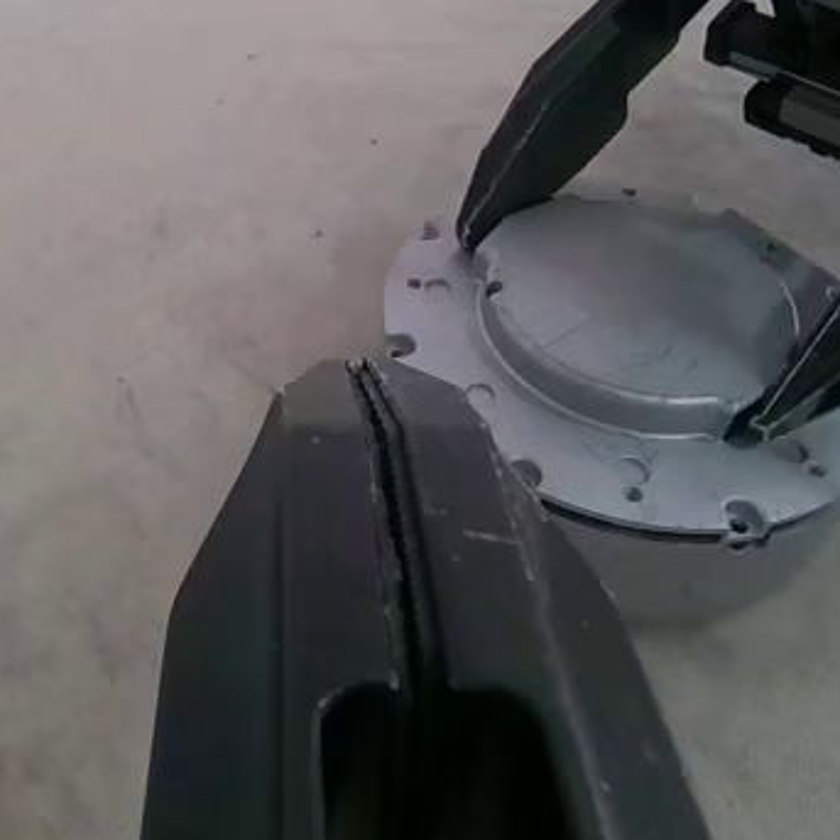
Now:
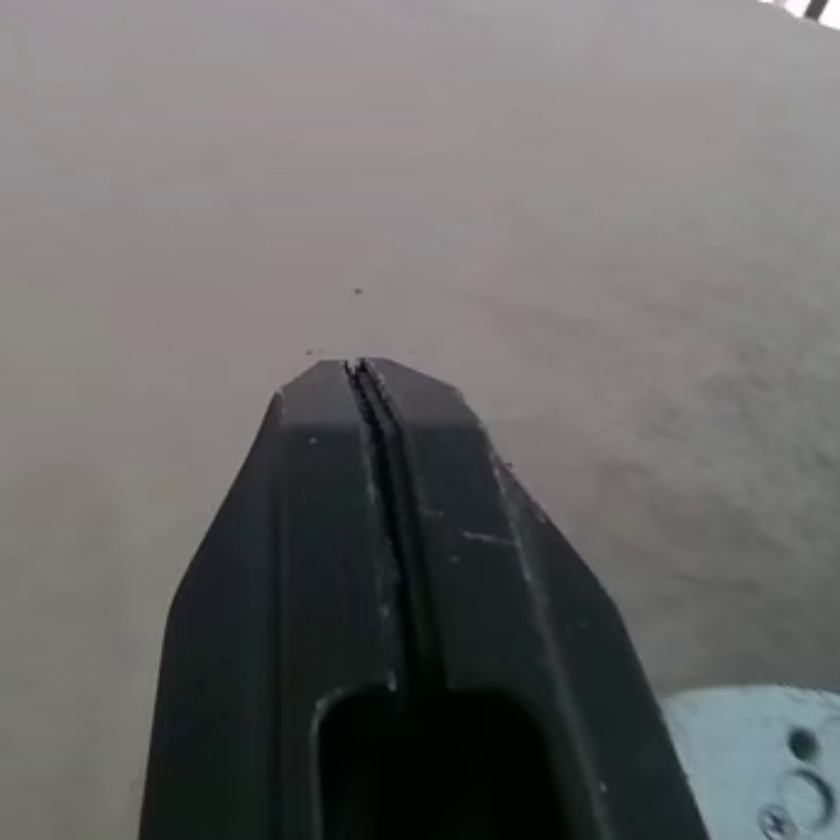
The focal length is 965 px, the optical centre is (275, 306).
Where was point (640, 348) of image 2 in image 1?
[488, 59]
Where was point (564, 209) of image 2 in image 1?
out of view
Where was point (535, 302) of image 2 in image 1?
[404, 43]
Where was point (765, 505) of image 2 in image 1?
hidden
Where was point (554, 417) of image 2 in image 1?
[422, 113]
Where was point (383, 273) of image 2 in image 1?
[281, 45]
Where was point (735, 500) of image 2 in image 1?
hidden
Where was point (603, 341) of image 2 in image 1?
[459, 59]
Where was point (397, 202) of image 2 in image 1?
out of view
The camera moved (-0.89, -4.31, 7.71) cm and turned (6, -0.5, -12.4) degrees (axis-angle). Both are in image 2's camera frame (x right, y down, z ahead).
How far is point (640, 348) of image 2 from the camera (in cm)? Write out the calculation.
Same point in image 1: (488, 59)
Lens distortion: small
Without the rotation = (488, 59) rotated by (-6, 0.5, 12.4) degrees = (529, 214)
Disparity in y = 214 - 348 = -134 px
Pixels from centre = 214 - 306 = -92 px
Depth = (focal length × move down - pixels from centre × move ahead) / disparity = (965 × (-4.31) - (-92) × 7.71) / (-134) = (-4159.15 - (-709.32)) / (-134) = -3449.83 / (-134) = 25.7 cm
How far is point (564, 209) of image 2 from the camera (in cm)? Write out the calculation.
Same point in image 1: out of view, so can't triangulate
Depth by eye ≈ 31.2 cm
